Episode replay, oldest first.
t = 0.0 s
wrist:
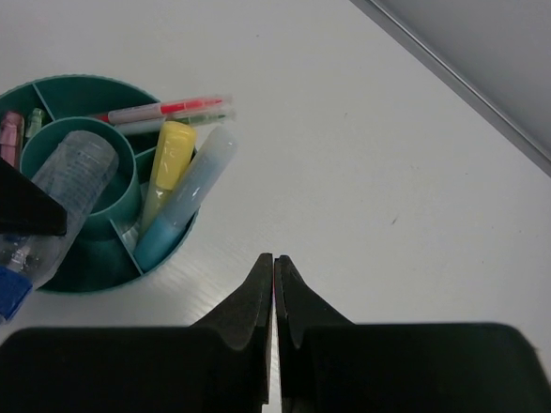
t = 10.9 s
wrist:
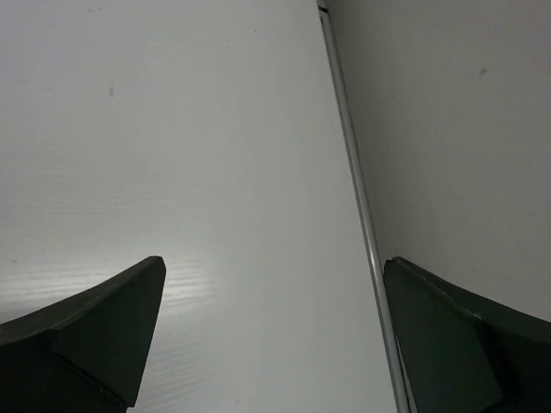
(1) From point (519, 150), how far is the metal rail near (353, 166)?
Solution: They're about 182 millimetres apart.
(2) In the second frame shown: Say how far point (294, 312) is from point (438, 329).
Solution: roughly 271 millimetres
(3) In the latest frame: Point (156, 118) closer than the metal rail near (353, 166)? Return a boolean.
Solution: True
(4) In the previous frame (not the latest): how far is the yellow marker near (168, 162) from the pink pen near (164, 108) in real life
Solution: Estimated: 39 millimetres.
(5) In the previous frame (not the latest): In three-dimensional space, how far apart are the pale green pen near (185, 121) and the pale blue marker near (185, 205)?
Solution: 58 millimetres
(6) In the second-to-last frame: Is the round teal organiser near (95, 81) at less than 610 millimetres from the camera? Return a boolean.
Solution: True
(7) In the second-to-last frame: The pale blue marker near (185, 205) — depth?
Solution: It's about 249 millimetres away.
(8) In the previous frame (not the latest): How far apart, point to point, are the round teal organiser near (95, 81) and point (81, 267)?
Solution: Looks like 140 millimetres.
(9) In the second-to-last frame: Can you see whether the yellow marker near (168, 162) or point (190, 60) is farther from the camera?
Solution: Point (190, 60).
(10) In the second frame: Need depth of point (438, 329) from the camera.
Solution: About 97 millimetres from the camera.
